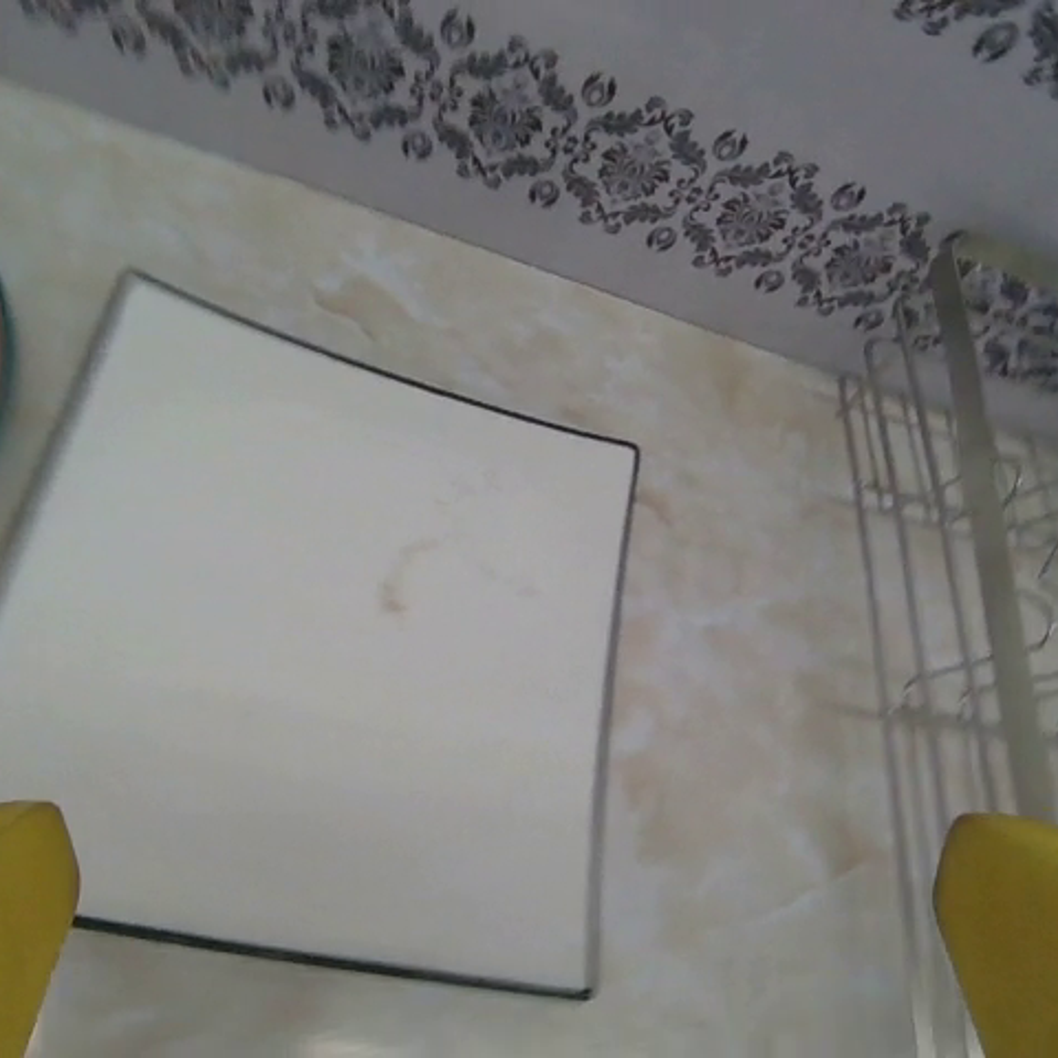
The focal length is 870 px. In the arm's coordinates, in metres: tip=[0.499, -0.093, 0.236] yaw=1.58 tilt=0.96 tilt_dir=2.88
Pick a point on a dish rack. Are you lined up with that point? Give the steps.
Dish rack: at (1030, 699)
Where the gripper would land if it went straight down: (259, 918)
Offset right in the picture: about 0.222 m
Offset up in the picture: about 0.066 m
Picture right, in the arm's axes = (cos(yaw), sin(yaw)) = (cos(1.58), sin(1.58)) = (-0.009, 1.000)
Picture up, in the arm's axes = (-sin(yaw), cos(yaw)) = (-1.000, -0.009)
Move = offset right * picture right + offset up * picture up = 0.222 * (-0.009, 1.000) + 0.066 * (-1.000, -0.009) = (-0.068, 0.221) m
Target = tip + move = (0.499, -0.093) + (-0.068, 0.221) = (0.431, 0.128) m
Distance to move = sqrt((-0.068)^2 + 0.221^2) = 0.231 m
Lined up (within 0.02 m)? 0.231 >= 0.02, so no
